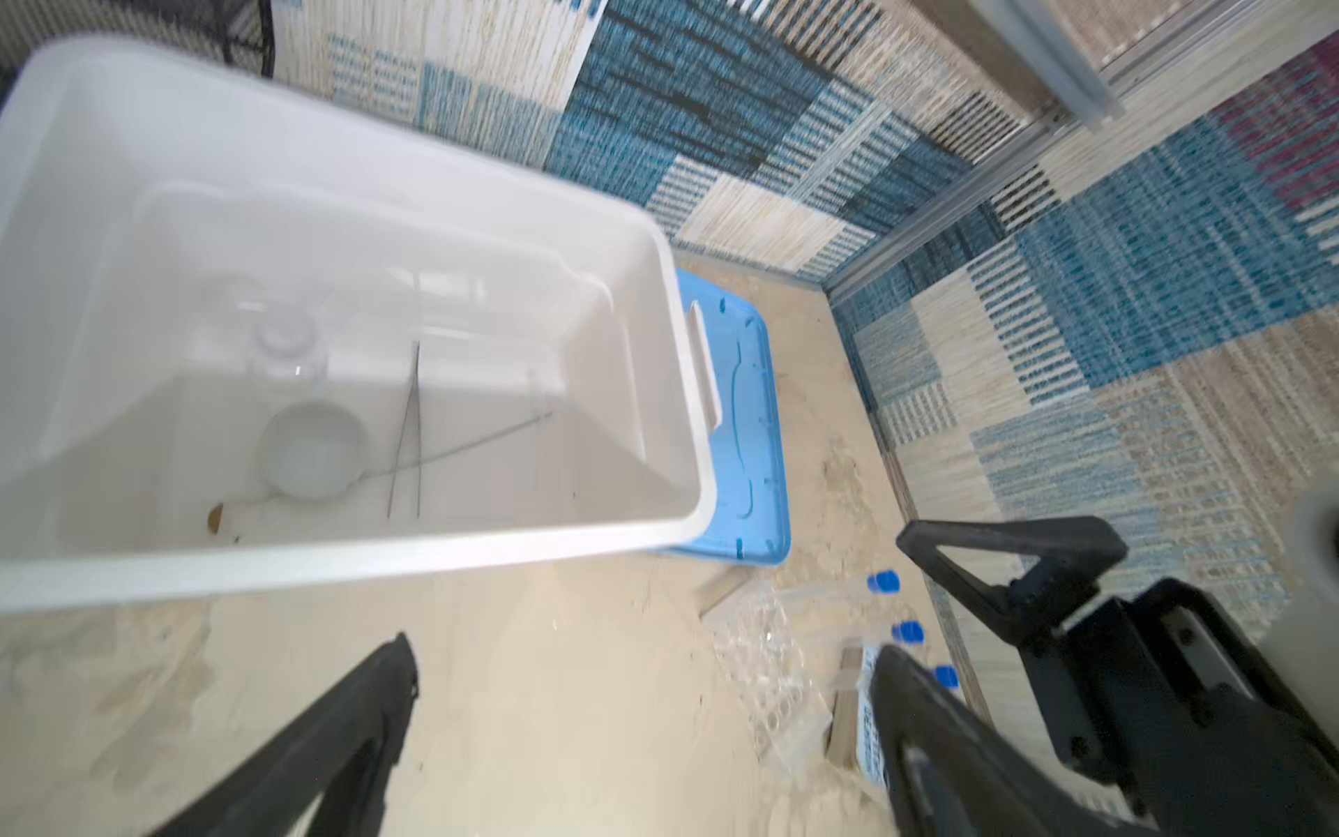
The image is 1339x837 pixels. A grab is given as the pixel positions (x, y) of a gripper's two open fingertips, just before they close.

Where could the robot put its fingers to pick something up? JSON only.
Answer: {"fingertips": [[229, 364], [339, 354]]}

